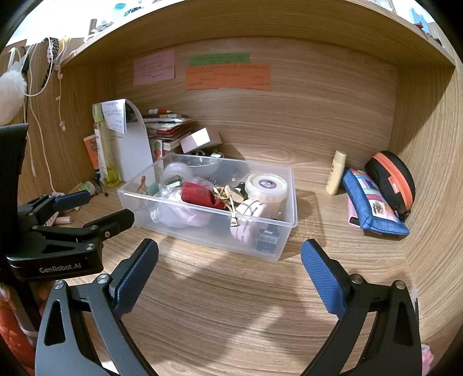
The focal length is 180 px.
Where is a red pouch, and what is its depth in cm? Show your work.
Pixel: (193, 193)
Endpoints: (182, 191), (221, 200)
Apparent span = √((221 - 182)² + (200 - 191)²) = 40 px
Physical span ≈ 5.5 cm
Depth = focal length × physical span / apparent span = 180 × 5.5 / 40 = 24.8 cm
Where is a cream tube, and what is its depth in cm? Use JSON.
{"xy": [338, 165], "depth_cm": 32.7}
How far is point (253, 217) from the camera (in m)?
0.199
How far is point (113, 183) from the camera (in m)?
0.399
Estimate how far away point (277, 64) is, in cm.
30.4
